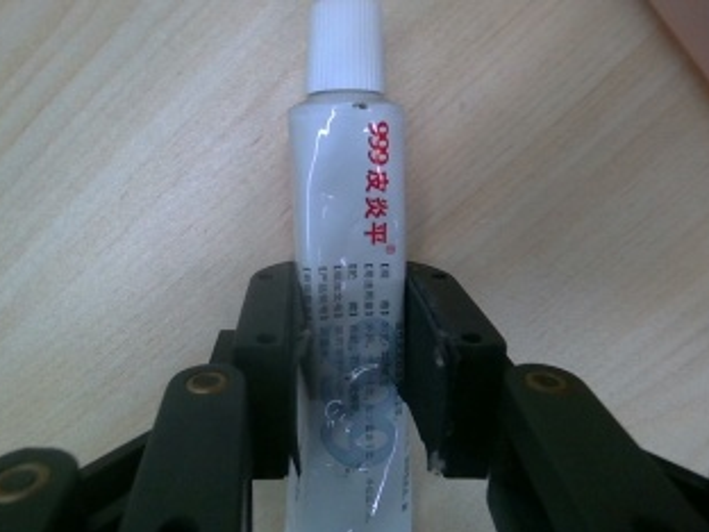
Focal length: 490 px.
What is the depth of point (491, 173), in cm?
10.3
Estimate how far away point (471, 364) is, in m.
0.07
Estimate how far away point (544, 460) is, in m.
0.06
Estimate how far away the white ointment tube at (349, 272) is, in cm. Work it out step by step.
True size: about 1.9 cm
Edge pixels: (296, 272), (403, 272)
Size in pixels = 403 - 296 = 107 px
Distance from the camera = focal length * true size / size in pixels = 490 * 1.9 / 107 = 8.7 cm
